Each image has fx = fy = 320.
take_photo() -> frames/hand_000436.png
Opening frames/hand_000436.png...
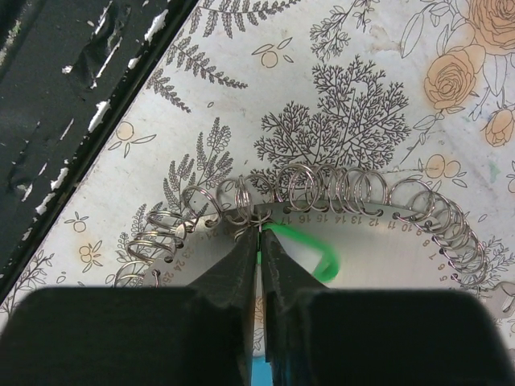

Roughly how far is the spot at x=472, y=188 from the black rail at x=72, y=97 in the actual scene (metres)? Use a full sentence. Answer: The distance from the spot at x=472, y=188 to the black rail at x=72, y=97 is 0.204 m.
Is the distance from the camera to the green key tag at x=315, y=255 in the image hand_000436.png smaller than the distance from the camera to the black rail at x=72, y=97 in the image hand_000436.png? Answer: no
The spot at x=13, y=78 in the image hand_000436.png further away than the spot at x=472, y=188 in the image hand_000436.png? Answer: no
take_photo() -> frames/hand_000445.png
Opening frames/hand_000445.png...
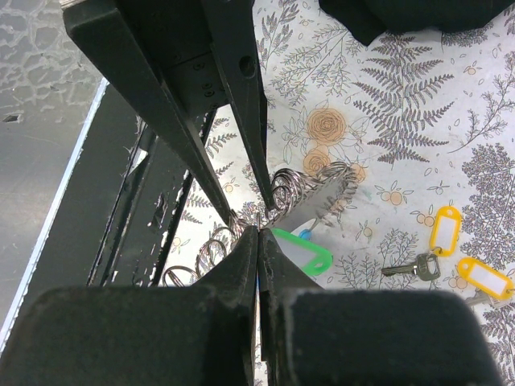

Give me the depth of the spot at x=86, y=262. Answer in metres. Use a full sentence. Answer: Measured from the camera, the spot at x=86, y=262 is 0.308 m away.
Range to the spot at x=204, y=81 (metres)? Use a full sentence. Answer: Measured from the camera, the spot at x=204, y=81 is 0.172 m away.
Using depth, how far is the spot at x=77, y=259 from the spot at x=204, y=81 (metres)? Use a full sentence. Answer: The segment joining the spot at x=77, y=259 and the spot at x=204, y=81 has a length of 0.239 m.
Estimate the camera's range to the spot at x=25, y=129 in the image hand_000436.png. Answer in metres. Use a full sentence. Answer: The spot at x=25, y=129 in the image hand_000436.png appears at a camera distance of 0.136 m.
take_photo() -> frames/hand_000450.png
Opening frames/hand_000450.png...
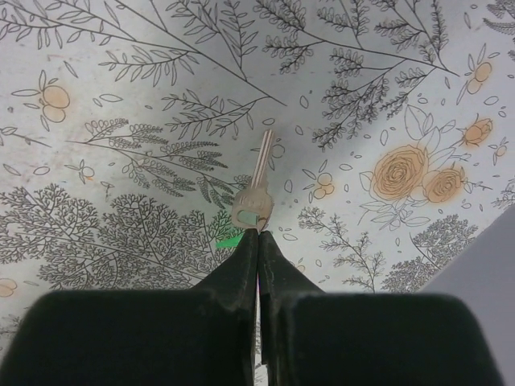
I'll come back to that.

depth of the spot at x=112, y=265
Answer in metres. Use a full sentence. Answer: The z-distance from the camera to the spot at x=112, y=265 is 0.187 m.
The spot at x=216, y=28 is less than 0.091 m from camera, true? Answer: no
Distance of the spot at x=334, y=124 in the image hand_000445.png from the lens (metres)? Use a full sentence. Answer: The z-distance from the camera to the spot at x=334, y=124 in the image hand_000445.png is 0.319 m.
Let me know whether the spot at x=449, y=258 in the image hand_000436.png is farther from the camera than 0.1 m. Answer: yes
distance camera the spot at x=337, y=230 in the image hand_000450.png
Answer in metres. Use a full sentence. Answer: The depth of the spot at x=337, y=230 in the image hand_000450.png is 0.215 m.
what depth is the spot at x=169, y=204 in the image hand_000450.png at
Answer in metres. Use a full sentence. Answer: Relative to the camera, the spot at x=169, y=204 in the image hand_000450.png sits at a depth of 0.175 m.
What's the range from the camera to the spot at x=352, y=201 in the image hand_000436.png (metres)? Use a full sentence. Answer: The camera depth at the spot at x=352, y=201 in the image hand_000436.png is 0.163 m.
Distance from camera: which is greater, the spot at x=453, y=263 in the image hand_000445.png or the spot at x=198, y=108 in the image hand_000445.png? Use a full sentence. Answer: Between the spot at x=453, y=263 in the image hand_000445.png and the spot at x=198, y=108 in the image hand_000445.png, the object deeper in the scene is the spot at x=453, y=263 in the image hand_000445.png.
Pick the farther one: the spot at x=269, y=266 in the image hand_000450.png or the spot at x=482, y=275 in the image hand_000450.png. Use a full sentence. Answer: Comparing how far the spot at x=269, y=266 in the image hand_000450.png and the spot at x=482, y=275 in the image hand_000450.png are from the camera, the farther is the spot at x=482, y=275 in the image hand_000450.png.
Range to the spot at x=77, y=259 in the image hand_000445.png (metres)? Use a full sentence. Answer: The distance between the lens and the spot at x=77, y=259 in the image hand_000445.png is 0.309 m.
